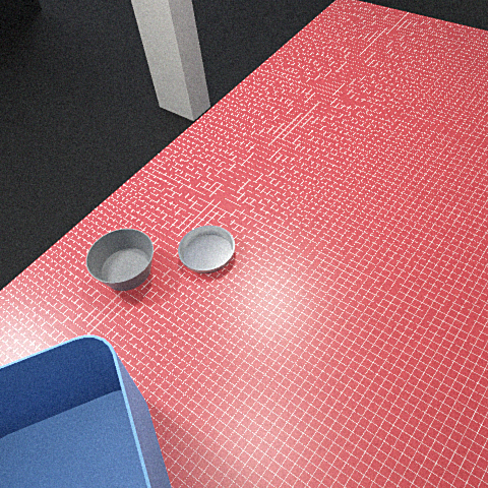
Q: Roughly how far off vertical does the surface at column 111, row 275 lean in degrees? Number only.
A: 90
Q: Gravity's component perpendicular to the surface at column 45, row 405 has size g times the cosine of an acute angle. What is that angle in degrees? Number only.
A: 90
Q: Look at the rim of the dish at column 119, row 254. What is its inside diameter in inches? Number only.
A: 3.7
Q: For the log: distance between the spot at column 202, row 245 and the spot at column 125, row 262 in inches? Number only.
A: 4.6
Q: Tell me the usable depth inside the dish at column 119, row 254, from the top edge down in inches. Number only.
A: 1.3
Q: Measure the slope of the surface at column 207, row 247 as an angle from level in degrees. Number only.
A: 0
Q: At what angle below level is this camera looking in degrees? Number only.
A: 51
